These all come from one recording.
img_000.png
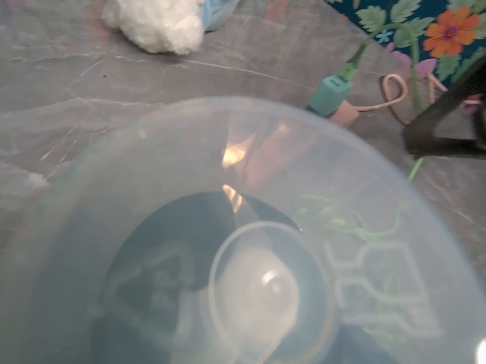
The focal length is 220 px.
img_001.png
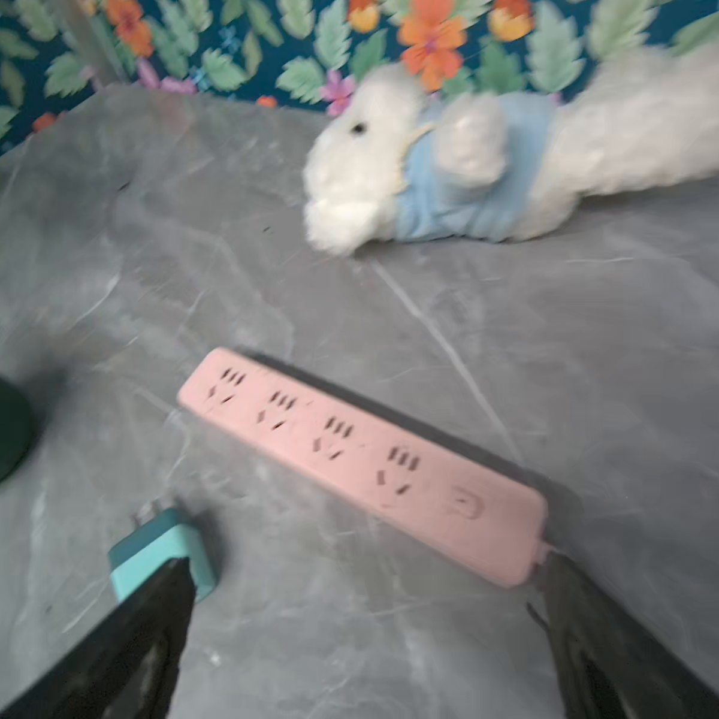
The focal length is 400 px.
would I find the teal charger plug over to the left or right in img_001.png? left
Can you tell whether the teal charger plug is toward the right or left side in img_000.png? right
